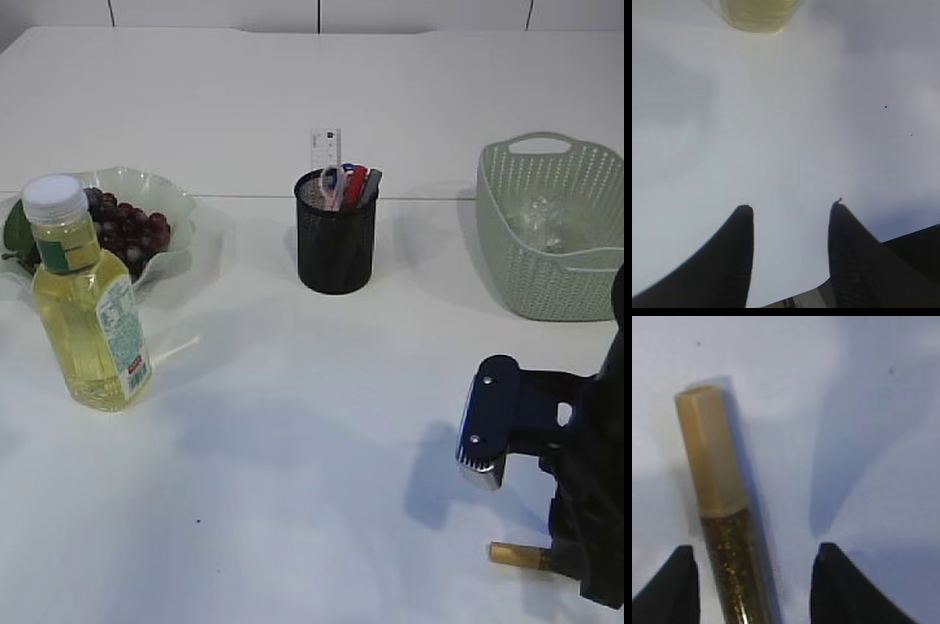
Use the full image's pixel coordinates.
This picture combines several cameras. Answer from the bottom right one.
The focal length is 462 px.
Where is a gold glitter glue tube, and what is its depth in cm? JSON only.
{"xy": [731, 564], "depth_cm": 12.4}
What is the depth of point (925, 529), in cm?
13.4
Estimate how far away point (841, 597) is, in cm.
8.9
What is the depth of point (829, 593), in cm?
9.6
